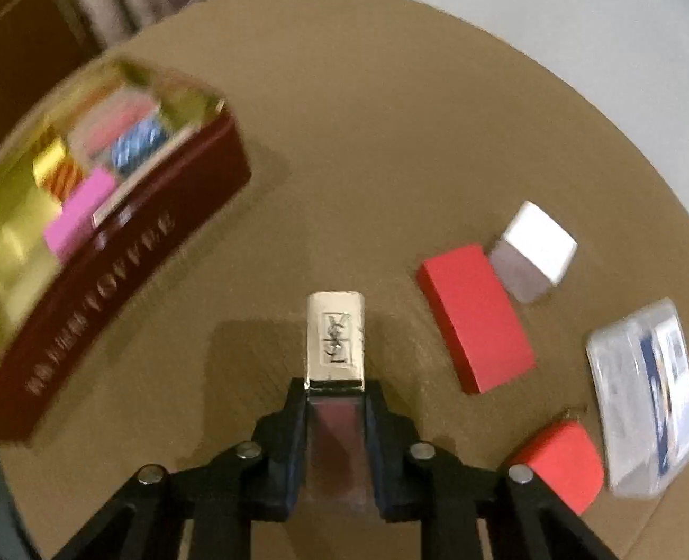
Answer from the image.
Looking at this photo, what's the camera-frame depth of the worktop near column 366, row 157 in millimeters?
158
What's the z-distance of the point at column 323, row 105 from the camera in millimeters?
171
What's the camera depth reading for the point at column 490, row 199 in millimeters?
149
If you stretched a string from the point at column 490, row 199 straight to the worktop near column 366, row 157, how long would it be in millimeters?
65
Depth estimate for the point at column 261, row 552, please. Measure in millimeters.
92
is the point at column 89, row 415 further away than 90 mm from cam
yes
